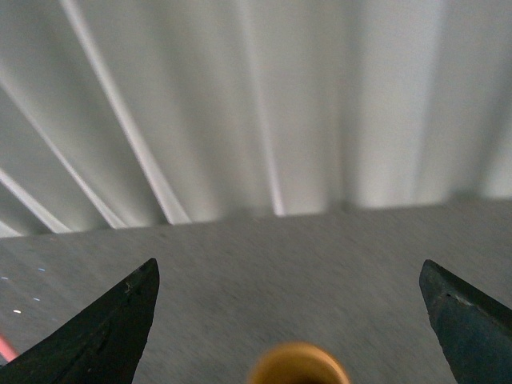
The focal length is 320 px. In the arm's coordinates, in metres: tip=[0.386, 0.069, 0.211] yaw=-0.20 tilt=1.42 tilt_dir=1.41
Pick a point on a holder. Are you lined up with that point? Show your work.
Holder: at (298, 363)
Spot straight below the gripper: below the picture
Gap right in the picture ≈ -0.019 m
Gap up in the picture ≈ 0.058 m
Picture right, in the arm's axes = (cos(yaw), sin(yaw)) = (cos(-0.20), sin(-0.20)) = (0.980, -0.199)
Picture up, in the arm's axes = (-sin(yaw), cos(yaw)) = (0.199, 0.980)
Move = gap right × picture right + gap up × picture up = -0.019 × (0.980, -0.199) + 0.058 × (0.199, 0.980) = (-0.007, 0.061) m
Goal = tip + move = (0.386, 0.069) + (-0.007, 0.061) = (0.379, 0.130) m
Distance to move = √((-0.007)² + 0.061²) = 0.061 m
Lined up (within 0.02 m)? 0.061 ≥ 0.02, so no
